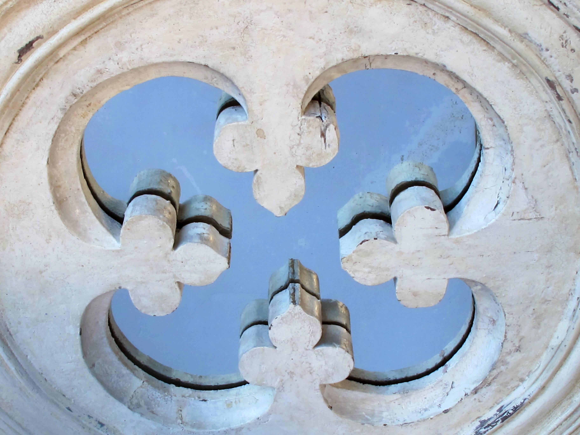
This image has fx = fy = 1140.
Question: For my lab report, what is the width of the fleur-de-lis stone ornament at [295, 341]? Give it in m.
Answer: 0.21 m

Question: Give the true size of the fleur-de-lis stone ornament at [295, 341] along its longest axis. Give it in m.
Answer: 0.30 m

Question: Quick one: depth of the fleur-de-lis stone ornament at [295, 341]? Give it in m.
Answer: 2.15 m

